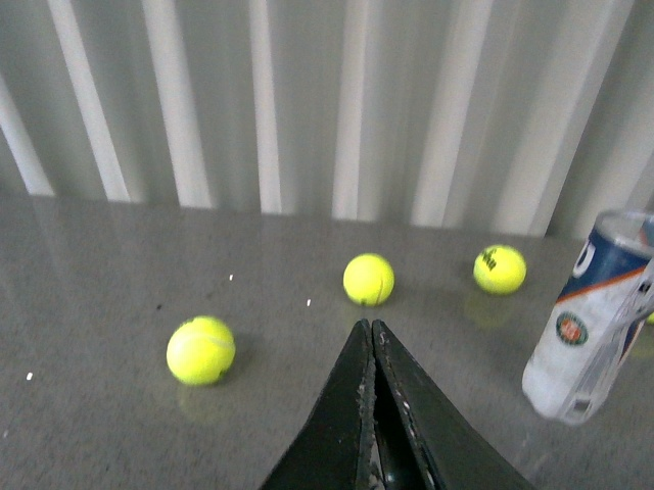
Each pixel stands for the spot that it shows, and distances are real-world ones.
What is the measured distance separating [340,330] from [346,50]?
40.8 centimetres

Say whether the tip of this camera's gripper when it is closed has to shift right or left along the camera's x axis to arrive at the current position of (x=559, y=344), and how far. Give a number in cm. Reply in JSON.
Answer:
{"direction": "right", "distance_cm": 20.5}

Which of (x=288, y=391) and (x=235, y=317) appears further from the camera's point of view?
(x=235, y=317)

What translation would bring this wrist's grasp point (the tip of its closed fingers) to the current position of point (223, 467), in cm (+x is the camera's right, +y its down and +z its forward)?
(-9.9, 16.6, 25.0)

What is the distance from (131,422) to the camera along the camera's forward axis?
1.258ft

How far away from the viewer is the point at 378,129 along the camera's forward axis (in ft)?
2.18

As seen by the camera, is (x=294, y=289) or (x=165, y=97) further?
(x=165, y=97)

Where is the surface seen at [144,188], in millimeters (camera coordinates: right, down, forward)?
(-355, -122, 792)

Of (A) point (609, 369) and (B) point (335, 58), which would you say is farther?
(B) point (335, 58)

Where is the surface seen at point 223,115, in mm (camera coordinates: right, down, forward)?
(-174, -228, 684)

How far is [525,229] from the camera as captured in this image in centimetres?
73.1

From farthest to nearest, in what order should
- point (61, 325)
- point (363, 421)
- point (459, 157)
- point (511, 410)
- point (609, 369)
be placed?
point (459, 157), point (61, 325), point (511, 410), point (609, 369), point (363, 421)

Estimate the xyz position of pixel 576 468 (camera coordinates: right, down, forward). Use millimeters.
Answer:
(229, 198, 369)

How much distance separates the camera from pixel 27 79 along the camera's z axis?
685mm

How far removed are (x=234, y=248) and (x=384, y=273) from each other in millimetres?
258

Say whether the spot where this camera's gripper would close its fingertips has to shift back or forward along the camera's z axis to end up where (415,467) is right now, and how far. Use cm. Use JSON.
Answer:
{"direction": "back", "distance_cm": 3.9}

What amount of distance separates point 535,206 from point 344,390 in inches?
28.75

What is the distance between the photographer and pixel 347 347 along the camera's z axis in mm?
87

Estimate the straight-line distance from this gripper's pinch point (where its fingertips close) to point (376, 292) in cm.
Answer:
43.0

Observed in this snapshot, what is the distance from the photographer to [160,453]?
35.9 cm

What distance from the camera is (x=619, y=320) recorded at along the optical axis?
332mm

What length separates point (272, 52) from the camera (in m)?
0.60

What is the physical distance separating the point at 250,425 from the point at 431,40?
0.57m

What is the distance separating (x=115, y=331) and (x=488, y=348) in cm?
44.8

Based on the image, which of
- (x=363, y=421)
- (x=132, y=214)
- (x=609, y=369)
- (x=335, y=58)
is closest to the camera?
(x=363, y=421)

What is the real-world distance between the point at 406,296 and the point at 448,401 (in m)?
0.51

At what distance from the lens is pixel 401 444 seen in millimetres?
69
